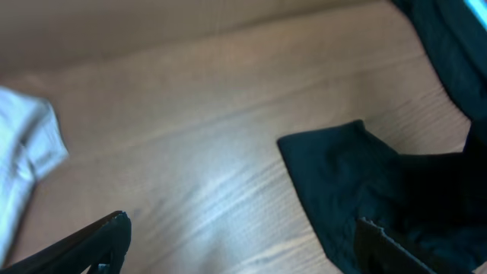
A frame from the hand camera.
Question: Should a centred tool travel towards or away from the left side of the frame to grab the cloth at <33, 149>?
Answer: towards

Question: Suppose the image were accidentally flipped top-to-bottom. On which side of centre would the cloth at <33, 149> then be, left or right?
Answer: left

